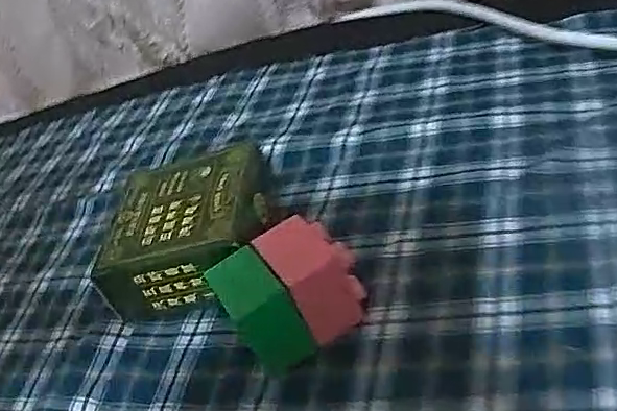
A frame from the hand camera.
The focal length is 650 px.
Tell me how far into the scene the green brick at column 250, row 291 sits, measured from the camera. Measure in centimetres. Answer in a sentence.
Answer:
The green brick at column 250, row 291 sits 20.4 cm from the camera.
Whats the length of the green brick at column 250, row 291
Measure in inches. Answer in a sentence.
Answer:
The length of the green brick at column 250, row 291 is about 1.7 in.
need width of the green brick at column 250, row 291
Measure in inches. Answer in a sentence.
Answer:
Side to side, the width of the green brick at column 250, row 291 is about 0.8 in.
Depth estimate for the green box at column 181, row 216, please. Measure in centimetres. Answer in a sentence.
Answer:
The green box at column 181, row 216 appears at a camera distance of 24.4 cm.
